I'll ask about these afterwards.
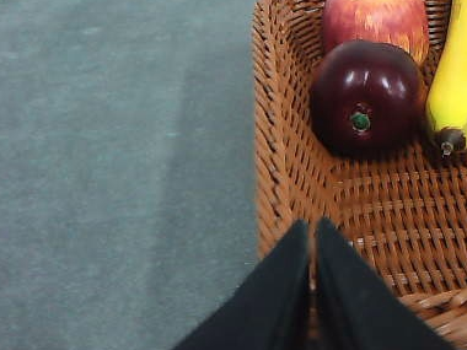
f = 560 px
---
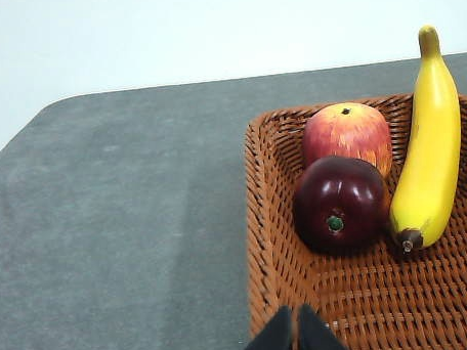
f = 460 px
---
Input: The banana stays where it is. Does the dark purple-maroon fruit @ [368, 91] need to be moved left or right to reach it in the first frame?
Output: right
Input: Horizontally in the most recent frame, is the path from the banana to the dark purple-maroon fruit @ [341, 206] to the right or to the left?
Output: left
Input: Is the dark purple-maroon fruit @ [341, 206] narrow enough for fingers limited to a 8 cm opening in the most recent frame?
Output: yes
